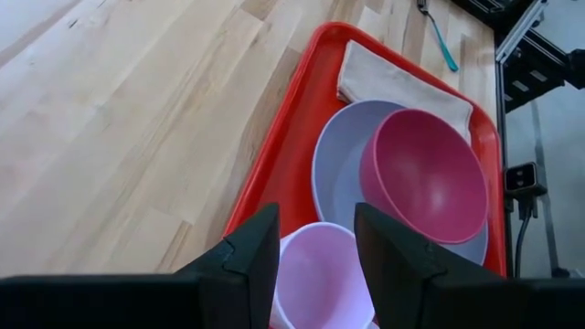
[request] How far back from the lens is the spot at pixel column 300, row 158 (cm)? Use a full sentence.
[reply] Measured from the camera, the spot at pixel column 300, row 158 is 35.9cm away.
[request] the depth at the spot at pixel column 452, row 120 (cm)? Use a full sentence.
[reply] The spot at pixel column 452, row 120 lies at roughly 47.8cm from the camera.
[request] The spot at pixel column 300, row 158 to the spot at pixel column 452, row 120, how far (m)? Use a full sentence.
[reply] The Euclidean distance from the spot at pixel column 300, row 158 to the spot at pixel column 452, row 120 measures 0.284m.
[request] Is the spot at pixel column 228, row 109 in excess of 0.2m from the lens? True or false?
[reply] True.
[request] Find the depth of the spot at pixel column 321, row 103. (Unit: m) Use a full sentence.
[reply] From the lens, the spot at pixel column 321, row 103 is about 0.402m away.
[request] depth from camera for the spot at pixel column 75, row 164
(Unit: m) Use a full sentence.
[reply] Looking through the camera, the spot at pixel column 75, row 164 is about 0.267m away.
